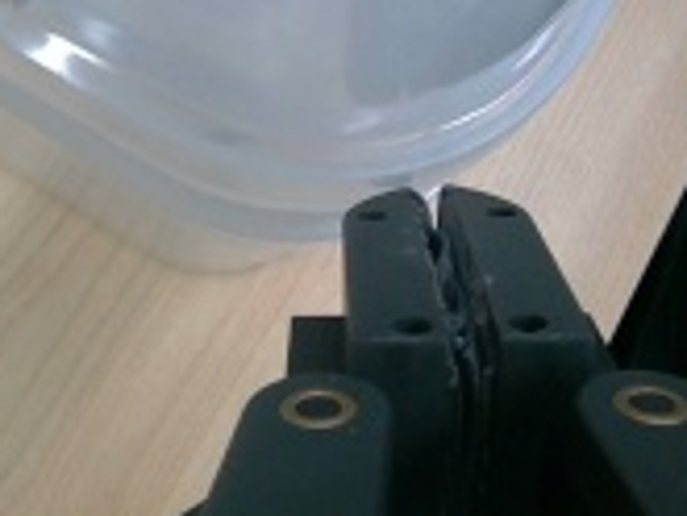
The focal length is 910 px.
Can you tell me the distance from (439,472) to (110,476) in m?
0.144

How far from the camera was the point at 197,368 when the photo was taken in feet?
0.720

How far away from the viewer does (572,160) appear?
250 mm

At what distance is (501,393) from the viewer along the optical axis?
85 mm

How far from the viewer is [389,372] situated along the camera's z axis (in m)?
0.086

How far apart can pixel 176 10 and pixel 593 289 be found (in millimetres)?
130

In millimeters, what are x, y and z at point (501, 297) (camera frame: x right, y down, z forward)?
(16, 4, 92)

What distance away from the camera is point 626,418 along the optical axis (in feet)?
0.242

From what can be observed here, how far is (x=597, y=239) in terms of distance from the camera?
24.8 centimetres

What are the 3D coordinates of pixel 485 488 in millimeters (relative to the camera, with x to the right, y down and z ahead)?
(14, 22, 87)

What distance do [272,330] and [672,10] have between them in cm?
15.0

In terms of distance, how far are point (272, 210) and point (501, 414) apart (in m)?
0.145

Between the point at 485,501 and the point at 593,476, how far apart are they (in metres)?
0.017

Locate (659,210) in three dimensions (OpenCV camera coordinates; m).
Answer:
(0.090, -0.013, 0.254)

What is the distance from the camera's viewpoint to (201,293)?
22.2 centimetres

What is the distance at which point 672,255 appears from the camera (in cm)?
28.6

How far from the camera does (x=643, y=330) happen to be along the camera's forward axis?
0.939 feet

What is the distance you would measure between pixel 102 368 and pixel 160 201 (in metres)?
0.042
